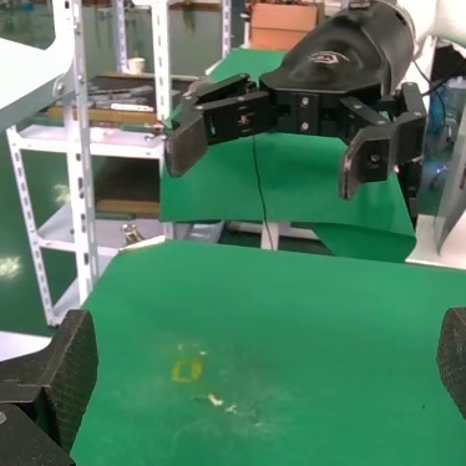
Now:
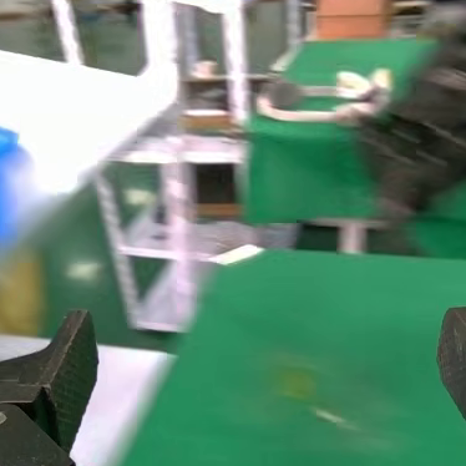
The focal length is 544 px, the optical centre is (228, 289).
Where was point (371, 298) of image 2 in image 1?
[273, 290]
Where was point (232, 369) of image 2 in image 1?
[124, 353]
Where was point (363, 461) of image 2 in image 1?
[245, 444]
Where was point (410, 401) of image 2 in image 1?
[298, 388]
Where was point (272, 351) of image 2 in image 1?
[167, 337]
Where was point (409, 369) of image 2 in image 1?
[300, 358]
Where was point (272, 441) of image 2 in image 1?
[156, 424]
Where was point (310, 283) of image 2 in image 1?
[215, 274]
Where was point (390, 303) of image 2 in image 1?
[290, 296]
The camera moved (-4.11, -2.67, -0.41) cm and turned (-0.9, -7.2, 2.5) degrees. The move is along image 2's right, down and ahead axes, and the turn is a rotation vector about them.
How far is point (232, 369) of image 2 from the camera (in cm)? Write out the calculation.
Match in image 1: (124, 353)
Lens distortion: small
With the camera's turn undone = (124, 353) rotated by (0.9, 7.2, -2.5) degrees = (196, 346)
Shift in x = 196 − 232 = -36 px
Pixels from centre = 196 − 228 = -32 px
Depth = (focal length × move right − pixels from centre × move ahead) / shift = (544 × (-4.11) − (-32) × (-0.41)) / (-36) = (-2235.84 − 13.12) / (-36) = -2248.96 / (-36) = 62.5 cm
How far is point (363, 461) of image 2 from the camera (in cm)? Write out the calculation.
Match in image 1: (245, 444)
Lens distortion: small
With the camera's turn undone = (245, 444) rotated by (0.9, 7.2, -2.5) degrees = (320, 434)
Shift in x = 320 − 363 = -43 px
Pixels from centre = 320 − 228 = 92 px
Depth = (focal length × move right − pixels from centre × move ahead) / shift = (544 × (-4.11) − 92 × (-0.41)) / (-43) = (-2235.84 − (-37.72)) / (-43) = -2198.12 / (-43) = 51.1 cm
